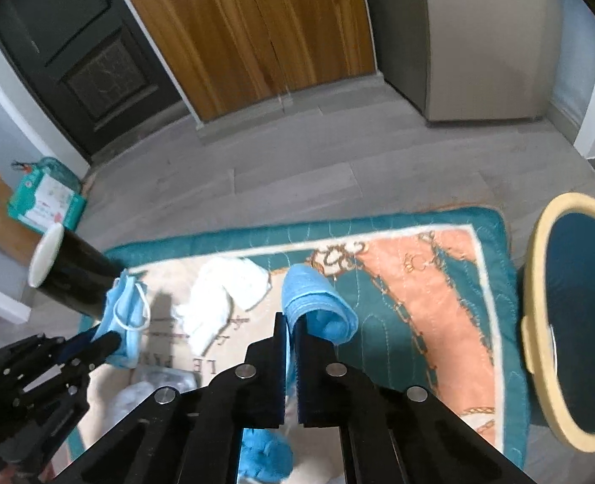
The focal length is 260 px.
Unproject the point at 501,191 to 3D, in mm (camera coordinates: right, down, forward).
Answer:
(478, -124, 462)

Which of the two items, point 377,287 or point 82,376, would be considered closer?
point 82,376

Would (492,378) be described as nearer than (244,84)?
Yes

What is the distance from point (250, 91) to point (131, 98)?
2.743ft

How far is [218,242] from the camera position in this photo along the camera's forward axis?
25.6 cm

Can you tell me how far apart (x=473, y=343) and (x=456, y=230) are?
9.7 centimetres

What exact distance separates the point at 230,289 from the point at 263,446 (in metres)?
0.14

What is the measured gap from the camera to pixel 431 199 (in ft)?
1.64

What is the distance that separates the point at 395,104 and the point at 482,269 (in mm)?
713

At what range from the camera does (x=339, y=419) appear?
61 mm

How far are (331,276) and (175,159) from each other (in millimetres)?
854

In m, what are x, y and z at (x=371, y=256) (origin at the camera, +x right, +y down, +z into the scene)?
(0.062, 0.012, 0.211)

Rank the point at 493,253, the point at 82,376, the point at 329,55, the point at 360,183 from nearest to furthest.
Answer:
1. the point at 82,376
2. the point at 493,253
3. the point at 360,183
4. the point at 329,55

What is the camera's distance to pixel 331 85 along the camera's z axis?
2.342ft

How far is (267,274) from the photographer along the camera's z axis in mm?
225

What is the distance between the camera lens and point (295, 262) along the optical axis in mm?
227

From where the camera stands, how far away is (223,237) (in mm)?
260

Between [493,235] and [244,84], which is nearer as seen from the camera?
[493,235]

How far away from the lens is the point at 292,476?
0.14 m

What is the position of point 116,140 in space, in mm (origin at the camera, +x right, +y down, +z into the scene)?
(-1041, -605, 1156)

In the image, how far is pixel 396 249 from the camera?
207 mm

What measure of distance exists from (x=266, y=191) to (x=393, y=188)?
0.30 metres

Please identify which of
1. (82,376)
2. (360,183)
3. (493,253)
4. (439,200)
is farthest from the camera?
(360,183)
